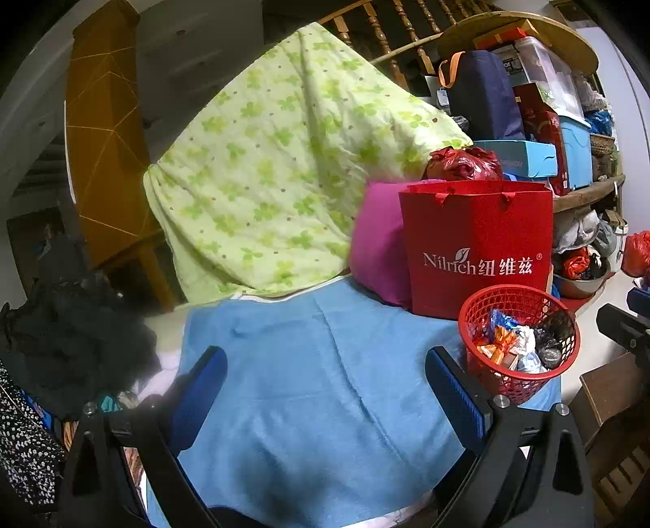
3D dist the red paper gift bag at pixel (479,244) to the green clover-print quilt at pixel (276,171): 991 mm
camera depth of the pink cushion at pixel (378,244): 714 mm
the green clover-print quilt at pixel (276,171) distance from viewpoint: 1115 mm
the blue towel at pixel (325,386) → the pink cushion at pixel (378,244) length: 422 mm
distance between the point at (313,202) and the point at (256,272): 428 mm
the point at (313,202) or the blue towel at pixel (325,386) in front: the blue towel at pixel (325,386)
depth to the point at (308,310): 832 mm
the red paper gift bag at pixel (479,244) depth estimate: 412 mm
